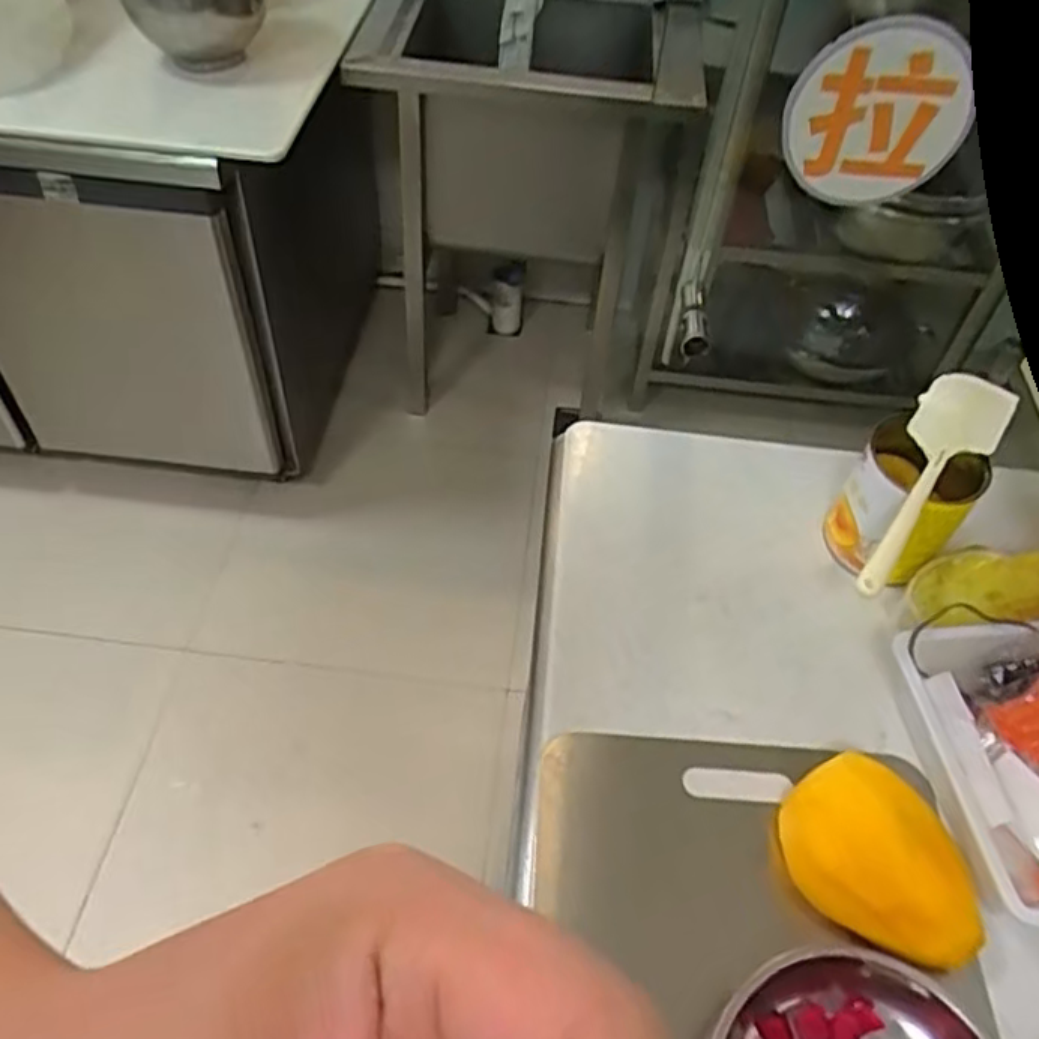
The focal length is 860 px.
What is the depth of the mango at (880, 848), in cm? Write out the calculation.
Endpoints: (797, 782), (973, 959)
Physical size ~ 17.0 cm
Size in the image = sqrt((973 - 797)**2 + (959 - 782)**2) = 250 px
Depth = focal length * physical size / size in the image = 860 * 17.0 / 250 = 58.5 cm
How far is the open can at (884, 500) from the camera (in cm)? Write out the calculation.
Endpoints: (908, 414), (829, 552)
Physical size ~ 14.0 cm
Size in the image = sqrt((908 - 829)**2 + (552 - 414)**2) = 159 px
Depth = focal length * physical size / size in the image = 860 * 14.0 / 159 = 75.7 cm
